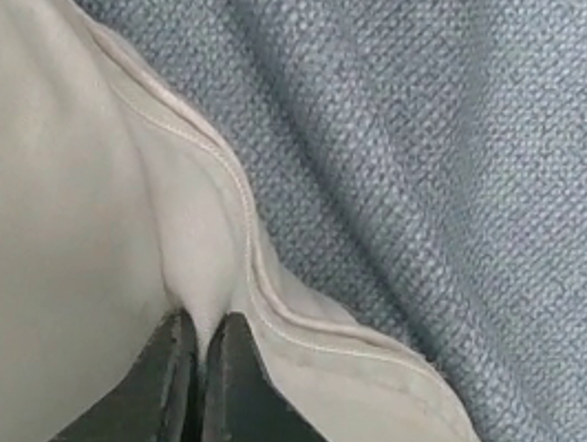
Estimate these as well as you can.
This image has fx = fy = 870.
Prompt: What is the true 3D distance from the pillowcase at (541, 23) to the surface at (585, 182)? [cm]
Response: My estimate is 4.8cm.

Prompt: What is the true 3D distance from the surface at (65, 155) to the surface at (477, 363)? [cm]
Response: My estimate is 12.5cm.

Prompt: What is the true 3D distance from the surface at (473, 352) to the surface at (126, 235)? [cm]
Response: My estimate is 10.4cm.

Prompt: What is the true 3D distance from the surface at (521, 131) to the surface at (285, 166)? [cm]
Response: My estimate is 7.0cm.

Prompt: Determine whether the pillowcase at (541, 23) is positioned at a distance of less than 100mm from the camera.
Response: no

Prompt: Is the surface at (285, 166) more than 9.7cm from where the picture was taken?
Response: yes

